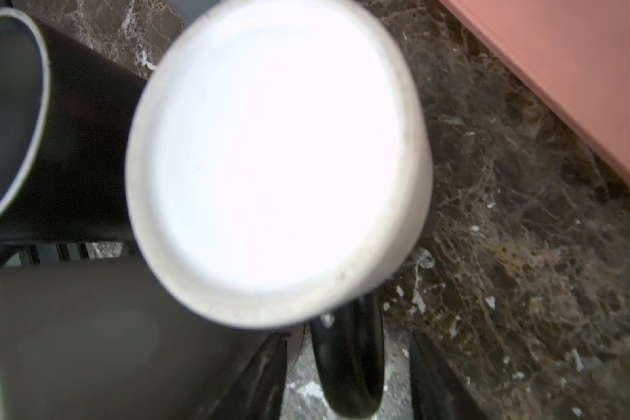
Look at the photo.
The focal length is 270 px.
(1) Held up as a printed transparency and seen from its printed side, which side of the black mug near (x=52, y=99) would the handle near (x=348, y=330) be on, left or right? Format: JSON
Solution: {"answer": "right"}
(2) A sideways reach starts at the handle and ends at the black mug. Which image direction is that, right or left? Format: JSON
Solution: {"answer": "left"}
